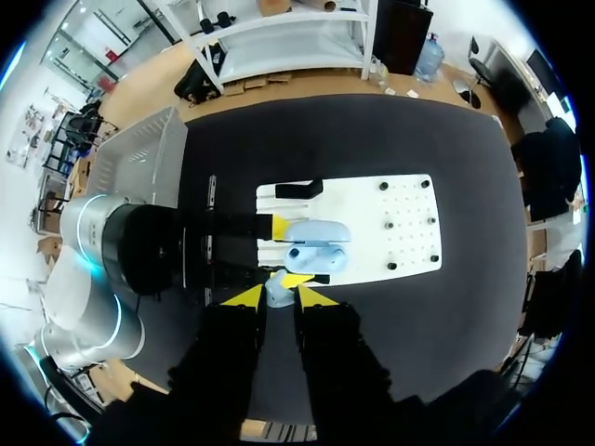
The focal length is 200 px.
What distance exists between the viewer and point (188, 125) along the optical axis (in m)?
0.373

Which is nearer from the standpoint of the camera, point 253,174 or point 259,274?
point 259,274

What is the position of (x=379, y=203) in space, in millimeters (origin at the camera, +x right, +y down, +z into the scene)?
(142, -19, 274)

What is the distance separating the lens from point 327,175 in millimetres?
300

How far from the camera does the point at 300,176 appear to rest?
307 millimetres

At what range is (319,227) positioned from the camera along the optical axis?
0.438 feet

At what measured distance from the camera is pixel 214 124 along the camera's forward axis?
359mm

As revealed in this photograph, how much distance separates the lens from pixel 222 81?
46.74 inches

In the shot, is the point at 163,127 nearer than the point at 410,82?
Yes

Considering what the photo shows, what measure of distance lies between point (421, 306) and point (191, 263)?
0.331 m

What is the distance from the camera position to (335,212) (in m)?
0.283

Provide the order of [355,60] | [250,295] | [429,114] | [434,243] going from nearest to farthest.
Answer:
[250,295] < [434,243] < [429,114] < [355,60]

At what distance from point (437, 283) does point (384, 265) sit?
0.373 ft

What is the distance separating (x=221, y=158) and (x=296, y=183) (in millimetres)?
149

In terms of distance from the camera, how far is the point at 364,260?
265mm

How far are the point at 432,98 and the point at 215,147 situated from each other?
1647mm

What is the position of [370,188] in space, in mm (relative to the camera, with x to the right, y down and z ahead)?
(129, -44, 281)

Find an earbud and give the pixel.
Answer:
(278, 295)
